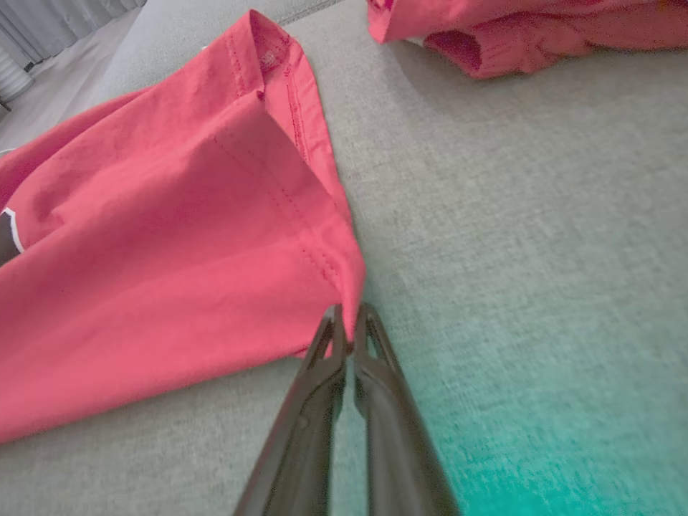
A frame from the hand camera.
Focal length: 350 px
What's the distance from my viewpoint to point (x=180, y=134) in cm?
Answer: about 20 cm
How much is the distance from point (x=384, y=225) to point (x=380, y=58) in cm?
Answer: about 12 cm
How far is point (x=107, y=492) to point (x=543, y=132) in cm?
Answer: about 20 cm
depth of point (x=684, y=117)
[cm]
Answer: about 12 cm
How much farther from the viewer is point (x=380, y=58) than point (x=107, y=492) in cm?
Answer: about 9 cm
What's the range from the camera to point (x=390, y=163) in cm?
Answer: about 15 cm
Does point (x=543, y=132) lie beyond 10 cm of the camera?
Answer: yes
